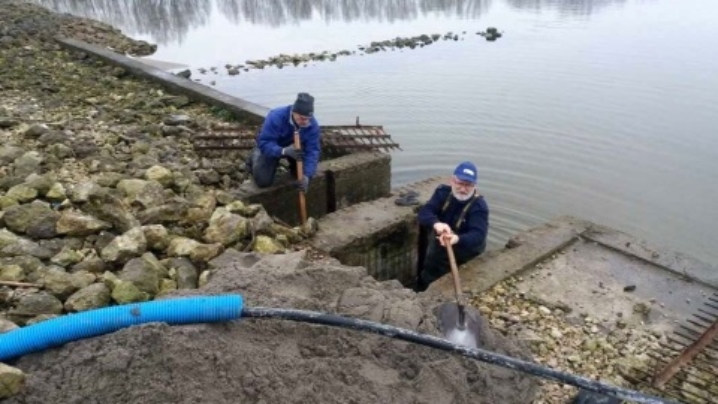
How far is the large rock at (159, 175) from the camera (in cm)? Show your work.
Edges: (145, 170), (173, 181)
True size ≈ 29.9 cm
Size in the image = √((173 − 145)² + (181 − 170)²) = 30 px
Focal length ≈ 560 px
Distance = focal length × true size ÷ size in the image = 560 × 29.9 ÷ 30 = 558.1 cm
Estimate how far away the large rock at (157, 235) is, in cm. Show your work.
Edges: (144, 235), (170, 235)
True size ≈ 20.7 cm
Size in the image = 170 − 144 = 26 px
Distance = focal length × true size ÷ size in the image = 560 × 20.7 ÷ 26 = 445.8 cm
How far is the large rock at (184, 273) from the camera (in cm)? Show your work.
Edges: (184, 257), (184, 289)
True size ≈ 24.1 cm
Size in the image = 289 − 257 = 32 px
Distance = focal length × true size ÷ size in the image = 560 × 24.1 ÷ 32 = 421.8 cm
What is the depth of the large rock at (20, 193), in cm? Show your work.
Edges: (5, 194), (38, 194)
True size ≈ 28.2 cm
Size in the image = 38 − 5 = 33 px
Distance = focal length × true size ÷ size in the image = 560 × 28.2 ÷ 33 = 478.5 cm
